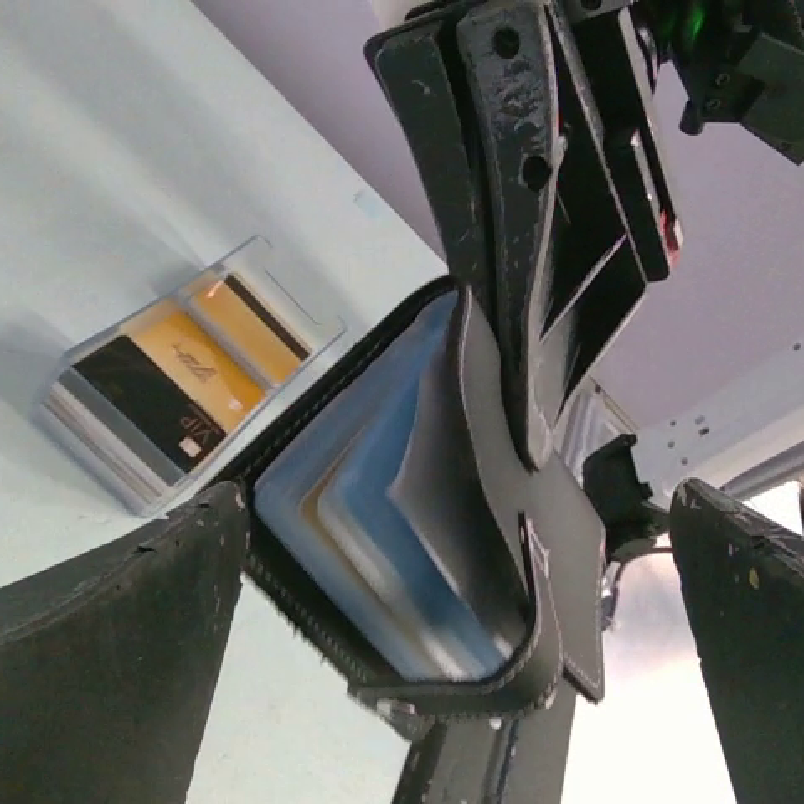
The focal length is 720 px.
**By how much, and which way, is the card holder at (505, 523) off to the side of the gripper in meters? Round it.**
Right 0.01 m

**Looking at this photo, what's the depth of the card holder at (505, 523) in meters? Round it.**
Approximately 0.16 m

